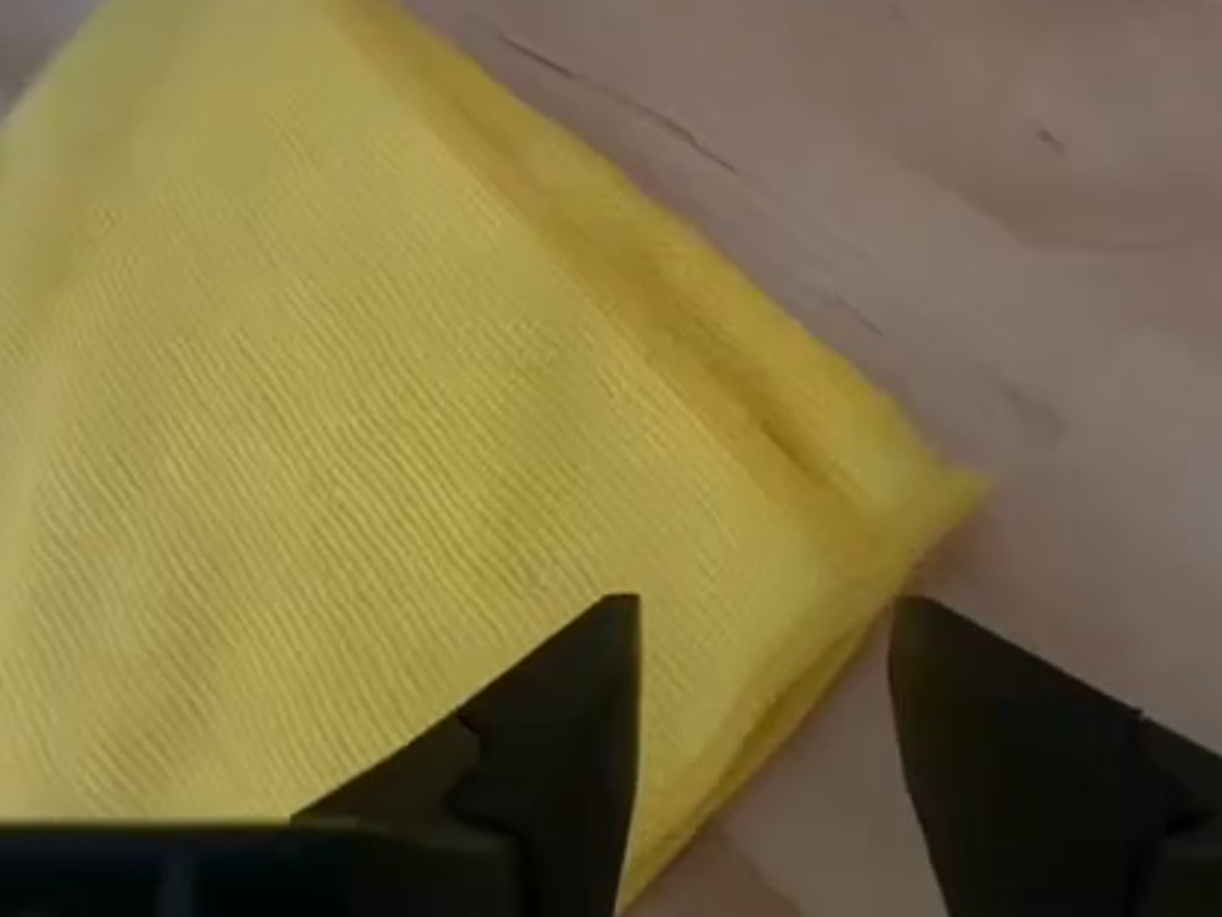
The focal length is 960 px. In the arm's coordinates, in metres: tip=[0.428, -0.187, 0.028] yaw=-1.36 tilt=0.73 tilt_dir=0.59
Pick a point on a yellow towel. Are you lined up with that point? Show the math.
Yellow towel: pixel (282, 388)
Spot straight below the gripper: (833, 676)
Offset right in the picture: about -0.095 m
Offset up in the picture: about 0.053 m
Picture right, in the arm's axes = (cos(yaw), sin(yaw)) = (cos(-1.36), sin(-1.36)) = (0.209, -0.978)
Picture up, in the arm's axes = (-sin(yaw), cos(yaw)) = (0.978, 0.209)
Move = offset right * picture right + offset up * picture up = -0.095 * (0.209, -0.978) + 0.053 * (0.978, 0.209) = (0.032, 0.104) m
Goal = tip + move = (0.428, -0.187) + (0.032, 0.104) = (0.460, -0.083) m
Length of the move = sqrt(0.032^2 + 0.104^2) = 0.109 m
Lined up (within 0.02 m)? 0.109 >= 0.02, so no
